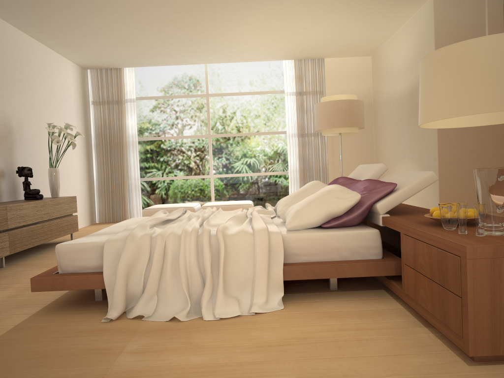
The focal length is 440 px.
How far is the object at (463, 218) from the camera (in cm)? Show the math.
Edge pixels: (462, 202), (462, 234)
Physical size ≈ 15.8 cm
Apparent size = 234 − 202 = 32 px
Depth = focal length × physical size ÷ apparent size = 440 × 15.8 ÷ 32 = 217.2 cm
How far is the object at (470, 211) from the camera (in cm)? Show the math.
Edge pixels: (429, 212), (473, 212)
Physical size ≈ 26.3 cm
Apparent size = 473 − 429 = 44 px
Depth = focal length × physical size ÷ apparent size = 440 × 26.3 ÷ 44 = 263.0 cm
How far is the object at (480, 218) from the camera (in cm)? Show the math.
Edge pixels: (479, 203), (479, 236)
Physical size ≈ 15.9 cm
Apparent size = 236 − 203 = 33 px
Depth = focal length × physical size ÷ apparent size = 440 × 15.9 ÷ 33 = 212.0 cm
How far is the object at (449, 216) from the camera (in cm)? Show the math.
Edge pixels: (448, 202), (449, 230)
Physical size ≈ 15.0 cm
Apparent size = √((449 − 448)² + (230 − 202)²) = 28 px
Depth = focal length × physical size ÷ apparent size = 440 × 15.0 ÷ 28 = 235.7 cm
